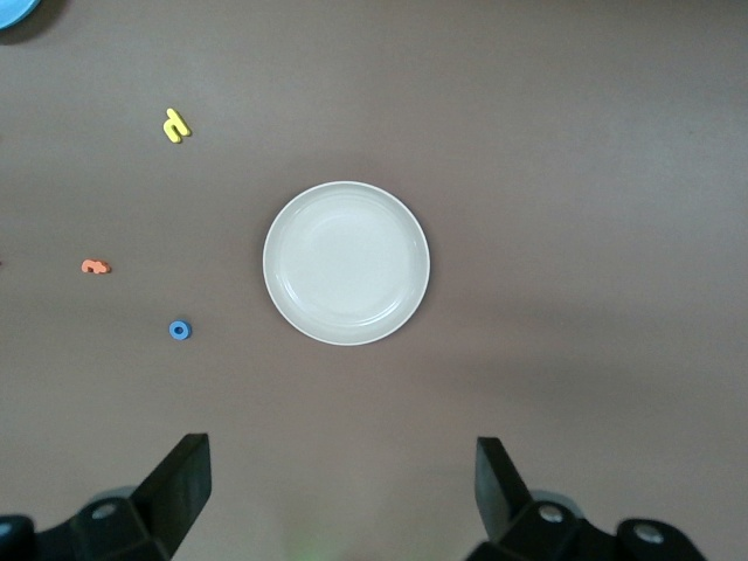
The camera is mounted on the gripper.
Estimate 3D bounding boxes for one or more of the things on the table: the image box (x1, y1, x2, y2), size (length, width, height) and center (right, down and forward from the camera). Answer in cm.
- white plate: [263, 181, 430, 345], [19.4, 19.3, 2.0], [-3.3, -1.9, 55.3] cm

